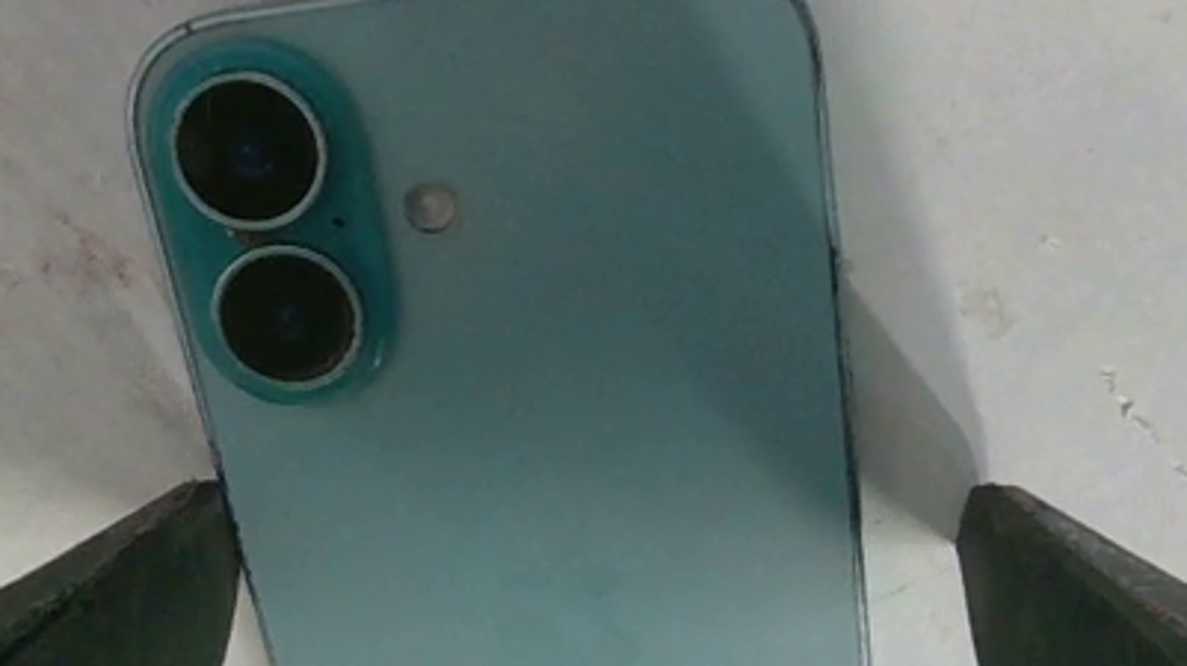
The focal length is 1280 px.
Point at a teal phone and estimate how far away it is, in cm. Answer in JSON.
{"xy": [486, 173], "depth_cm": 13.1}
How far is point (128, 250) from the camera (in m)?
0.140
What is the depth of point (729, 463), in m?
0.144
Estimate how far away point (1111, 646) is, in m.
0.104
